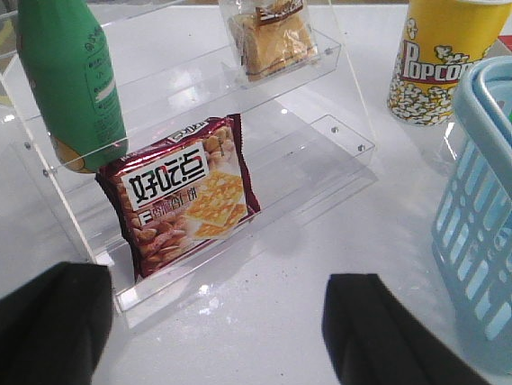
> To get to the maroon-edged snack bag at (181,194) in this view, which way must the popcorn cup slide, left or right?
left
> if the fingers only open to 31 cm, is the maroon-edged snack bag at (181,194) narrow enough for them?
yes
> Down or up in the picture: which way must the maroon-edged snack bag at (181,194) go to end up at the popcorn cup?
up
